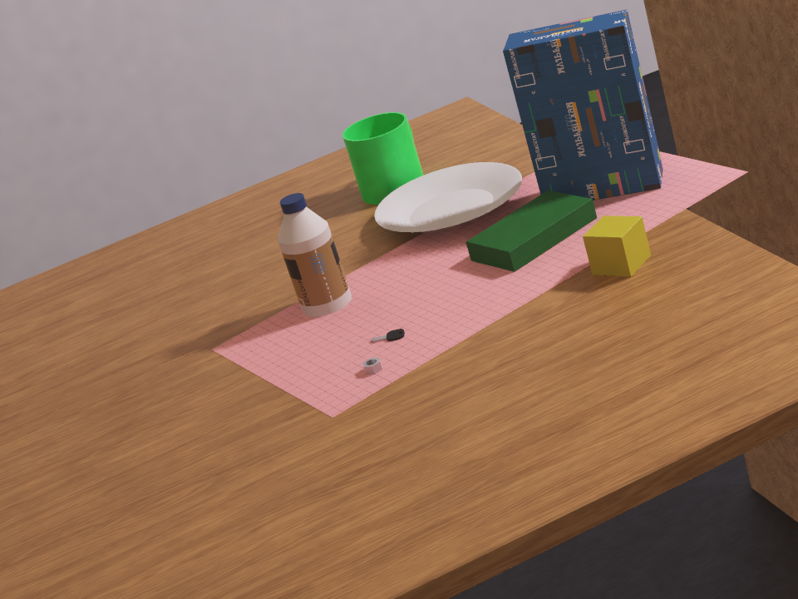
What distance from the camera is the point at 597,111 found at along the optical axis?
1990 mm

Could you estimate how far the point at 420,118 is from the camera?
2.50 metres

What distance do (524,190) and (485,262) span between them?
206 millimetres

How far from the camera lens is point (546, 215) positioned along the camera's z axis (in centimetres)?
197.9

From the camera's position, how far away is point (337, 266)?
196.3 centimetres

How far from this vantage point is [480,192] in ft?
7.09

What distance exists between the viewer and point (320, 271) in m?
1.95

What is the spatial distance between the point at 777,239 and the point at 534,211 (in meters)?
0.66

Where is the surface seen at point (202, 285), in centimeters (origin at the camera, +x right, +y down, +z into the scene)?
(-26.2, -1.8, 215.9)

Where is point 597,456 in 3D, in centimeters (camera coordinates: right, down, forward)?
(18.7, 14.8, 153.2)

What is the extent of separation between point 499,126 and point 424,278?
0.46 metres

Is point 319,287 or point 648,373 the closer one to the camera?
point 648,373

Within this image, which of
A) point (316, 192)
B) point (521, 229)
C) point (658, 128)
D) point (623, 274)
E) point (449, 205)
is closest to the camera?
point (623, 274)

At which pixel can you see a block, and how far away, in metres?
(617, 245), 1.824 metres

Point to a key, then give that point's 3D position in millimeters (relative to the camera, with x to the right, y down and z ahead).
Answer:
[390, 336], at (-10, 43, 1865)

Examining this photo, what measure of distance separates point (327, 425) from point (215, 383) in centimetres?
21.5

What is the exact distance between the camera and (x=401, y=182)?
7.291 ft

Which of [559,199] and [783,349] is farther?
[559,199]

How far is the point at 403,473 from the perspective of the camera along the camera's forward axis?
1.60 m
